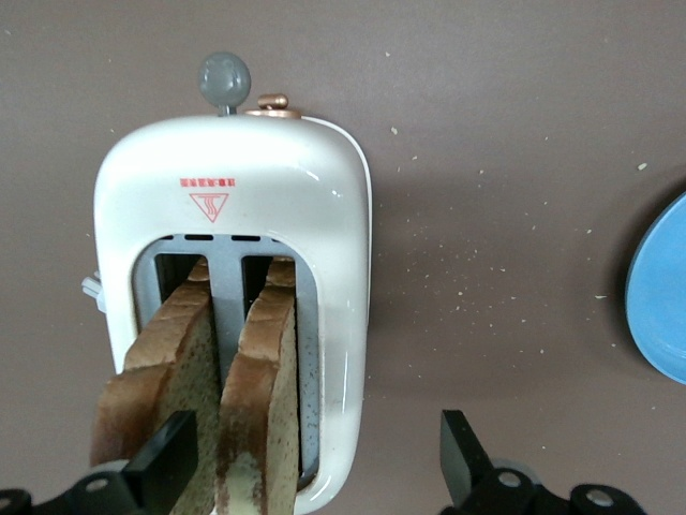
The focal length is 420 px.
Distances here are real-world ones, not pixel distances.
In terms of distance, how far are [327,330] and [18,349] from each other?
14.46 inches

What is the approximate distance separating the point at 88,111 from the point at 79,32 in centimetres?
5.5

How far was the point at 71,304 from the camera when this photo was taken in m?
0.378

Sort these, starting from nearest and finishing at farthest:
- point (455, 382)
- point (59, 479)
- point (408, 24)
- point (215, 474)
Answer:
point (215, 474), point (408, 24), point (455, 382), point (59, 479)

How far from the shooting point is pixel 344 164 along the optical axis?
19.5 cm

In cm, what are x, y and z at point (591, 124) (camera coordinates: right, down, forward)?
(18.6, -10.5, 31.4)

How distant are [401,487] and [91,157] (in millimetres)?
424

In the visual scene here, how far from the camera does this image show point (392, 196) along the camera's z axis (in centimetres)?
33.6

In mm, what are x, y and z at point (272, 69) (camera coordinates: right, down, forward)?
(-56, -146, 312)

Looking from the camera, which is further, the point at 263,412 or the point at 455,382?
the point at 455,382

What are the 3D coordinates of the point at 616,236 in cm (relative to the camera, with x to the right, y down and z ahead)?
(22.2, -2.1, 33.8)

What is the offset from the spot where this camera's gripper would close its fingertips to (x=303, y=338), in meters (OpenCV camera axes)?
(-0.010, -0.025, 0.038)

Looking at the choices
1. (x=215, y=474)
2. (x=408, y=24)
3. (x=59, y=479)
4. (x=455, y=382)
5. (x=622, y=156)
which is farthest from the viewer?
(x=59, y=479)

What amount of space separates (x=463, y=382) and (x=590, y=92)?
0.261 metres

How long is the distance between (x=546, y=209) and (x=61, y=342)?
451 millimetres

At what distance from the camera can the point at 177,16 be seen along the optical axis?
0.304 meters

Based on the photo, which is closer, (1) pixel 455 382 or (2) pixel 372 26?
(2) pixel 372 26

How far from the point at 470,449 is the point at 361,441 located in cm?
31.7

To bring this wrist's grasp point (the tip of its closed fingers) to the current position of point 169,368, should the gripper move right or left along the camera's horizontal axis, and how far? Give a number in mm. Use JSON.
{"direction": "left", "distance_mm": 57}

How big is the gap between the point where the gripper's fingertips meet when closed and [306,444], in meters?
0.069

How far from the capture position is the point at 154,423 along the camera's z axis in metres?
0.145

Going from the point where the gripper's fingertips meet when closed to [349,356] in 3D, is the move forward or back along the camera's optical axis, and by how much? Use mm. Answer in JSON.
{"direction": "forward", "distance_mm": 40}

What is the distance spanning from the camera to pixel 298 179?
0.178 metres

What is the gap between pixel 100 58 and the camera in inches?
12.37

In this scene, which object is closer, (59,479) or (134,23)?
(134,23)

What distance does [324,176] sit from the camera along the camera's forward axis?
0.593ft

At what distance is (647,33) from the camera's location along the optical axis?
0.295 m
